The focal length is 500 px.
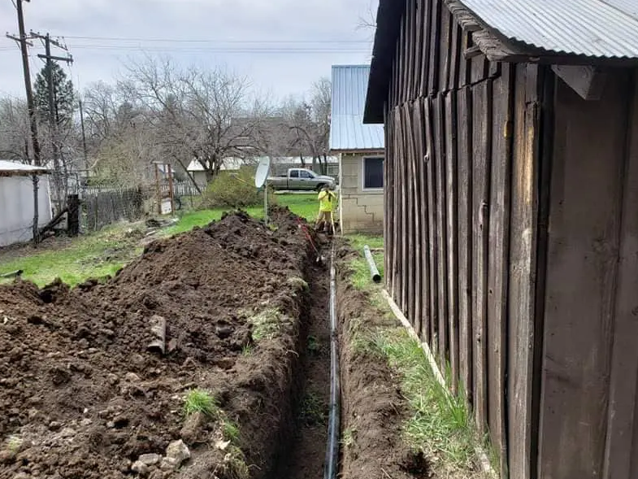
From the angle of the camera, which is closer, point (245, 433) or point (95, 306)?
point (245, 433)

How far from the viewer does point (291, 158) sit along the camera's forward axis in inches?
1978

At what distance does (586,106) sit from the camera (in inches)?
100

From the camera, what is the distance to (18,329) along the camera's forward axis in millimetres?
4941

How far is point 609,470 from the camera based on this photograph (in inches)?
113

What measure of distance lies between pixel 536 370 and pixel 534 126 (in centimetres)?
135

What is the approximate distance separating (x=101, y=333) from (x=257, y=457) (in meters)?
2.24

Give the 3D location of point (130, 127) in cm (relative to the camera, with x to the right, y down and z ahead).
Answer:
(-1385, -823, 3695)

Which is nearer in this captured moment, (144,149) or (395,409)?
(395,409)

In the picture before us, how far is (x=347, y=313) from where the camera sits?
749cm

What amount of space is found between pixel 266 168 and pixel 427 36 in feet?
32.2

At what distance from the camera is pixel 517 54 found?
232cm

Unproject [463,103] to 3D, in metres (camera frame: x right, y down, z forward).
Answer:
(1.14, -1.07, 3.96)

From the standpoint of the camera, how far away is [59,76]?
55050 mm

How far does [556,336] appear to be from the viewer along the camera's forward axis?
9.08ft

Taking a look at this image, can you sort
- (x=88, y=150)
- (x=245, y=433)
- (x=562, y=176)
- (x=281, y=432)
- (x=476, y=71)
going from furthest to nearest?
(x=88, y=150) > (x=281, y=432) > (x=245, y=433) > (x=476, y=71) > (x=562, y=176)

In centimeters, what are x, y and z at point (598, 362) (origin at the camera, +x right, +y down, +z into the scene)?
(156, 68, 280)

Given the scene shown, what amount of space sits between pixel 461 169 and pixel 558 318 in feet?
5.63

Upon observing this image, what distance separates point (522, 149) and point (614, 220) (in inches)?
24.1

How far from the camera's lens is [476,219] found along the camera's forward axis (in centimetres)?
376

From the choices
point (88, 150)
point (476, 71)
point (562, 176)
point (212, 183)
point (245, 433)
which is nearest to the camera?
point (562, 176)

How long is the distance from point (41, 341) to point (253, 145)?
95.1 feet

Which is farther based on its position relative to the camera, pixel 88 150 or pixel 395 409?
pixel 88 150
